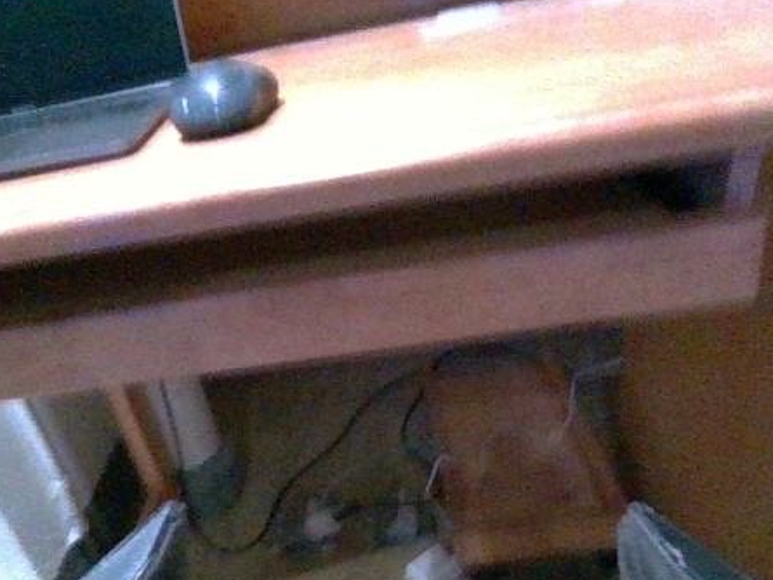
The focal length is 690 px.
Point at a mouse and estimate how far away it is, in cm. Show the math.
Position in the image: (221, 98)
Edge pixels: (171, 108), (276, 87)
Apparent size = sqrt((276 - 171)^2 + (108 - 87)^2) = 107 px
Actual size: about 6.9 cm
Distance = focal length * actual size / apparent size = 690 * 6.9 / 107 = 44.5 cm
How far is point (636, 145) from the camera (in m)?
0.32
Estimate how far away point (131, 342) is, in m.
0.40
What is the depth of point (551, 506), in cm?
94.3
